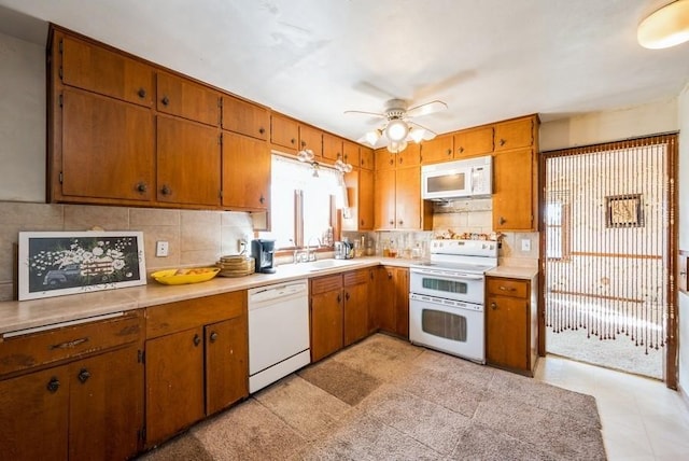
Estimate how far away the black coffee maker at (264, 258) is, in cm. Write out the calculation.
Edge pixels: (262, 238), (262, 273)
Physical size ~ 32.7 cm
Apparent size = 273 - 238 = 35 px
Focal length ~ 280 px
Distance = focal length * physical size / apparent size = 280 * 32.7 / 35 = 261.6 cm
